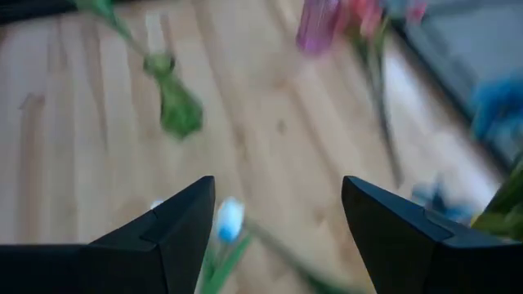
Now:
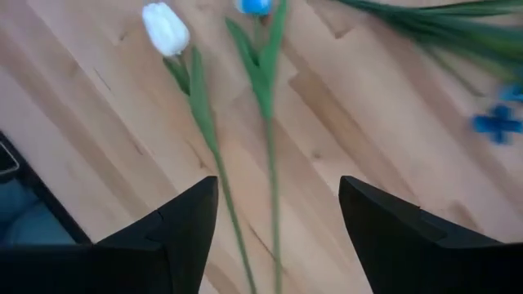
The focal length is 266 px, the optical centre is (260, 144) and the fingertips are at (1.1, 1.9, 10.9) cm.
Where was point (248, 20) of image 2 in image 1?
[219, 243]
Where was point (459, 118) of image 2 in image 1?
out of view
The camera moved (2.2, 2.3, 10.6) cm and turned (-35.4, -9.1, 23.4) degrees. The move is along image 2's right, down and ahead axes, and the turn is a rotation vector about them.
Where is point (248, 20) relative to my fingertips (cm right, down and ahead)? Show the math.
In image 1: (219, 243)
Lens distortion: small
With the camera's turn undone = (219, 243) rotated by (35.4, 9.1, -23.4) degrees = (270, 76)
Parallax in y = 76 - 20 = 56 px
Pixels from centre = 76 - 144 = -68 px
Depth = (focal length * move down - pixels from centre * move ahead) / parallax = (266 * 2.3 - (-68) * 10.6) / 56 = (611.8 - (-720.8)) / 56 = 1332.6 / 56 = 23.8 cm
Right of the camera = (x - centre x) * depth / focal length = (248 - 260) * 23.8 / 266 = -1.1 cm
Down from the camera = (y - centre y) * depth / focal length = (20 - 144) * 23.8 / 266 = -11.1 cm
Offset = (right, down, depth) - fingertips = (-1.1, -11.1, 23.8) - (1.1, 1.9, 10.9) = (-2.2, -13.0, 12.9) cm
Would the fingertips close on that exact spot? no
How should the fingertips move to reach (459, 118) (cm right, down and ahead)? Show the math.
In image 1: out of view, so can't triangulate
Depth: about 22.8 cm
Right of the camera: about 17.4 cm
Down from the camera: about -2.2 cm
Offset = (right, down, depth) - fingertips = (17.4, -2.2, 22.8) - (1.1, 1.9, 10.9) = (16.3, -4.1, 11.9) cm
Would the fingertips close on that exact spot? no
